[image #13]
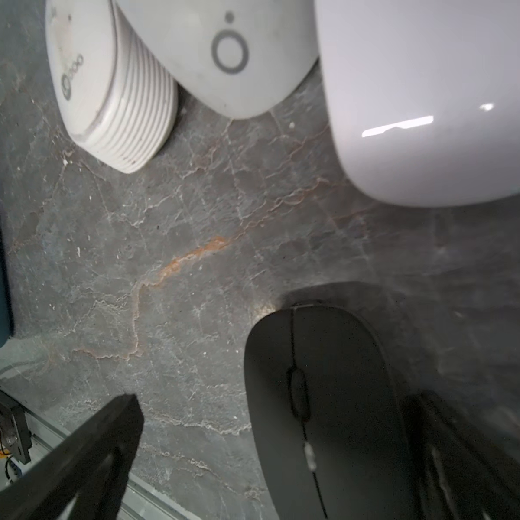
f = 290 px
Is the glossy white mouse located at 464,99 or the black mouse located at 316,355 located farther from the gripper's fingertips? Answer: The glossy white mouse.
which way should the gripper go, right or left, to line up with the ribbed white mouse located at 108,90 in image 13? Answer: Left.
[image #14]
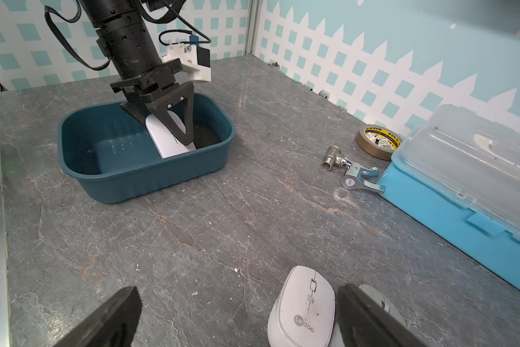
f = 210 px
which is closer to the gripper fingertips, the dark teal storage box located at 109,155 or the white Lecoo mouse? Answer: The white Lecoo mouse.
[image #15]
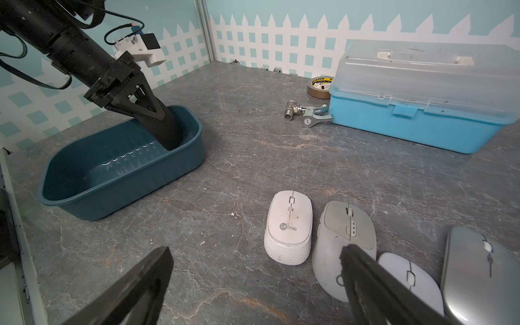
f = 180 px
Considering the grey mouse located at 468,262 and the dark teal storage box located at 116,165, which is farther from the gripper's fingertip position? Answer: The dark teal storage box.
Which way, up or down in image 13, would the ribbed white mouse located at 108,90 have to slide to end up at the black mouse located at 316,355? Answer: Down.
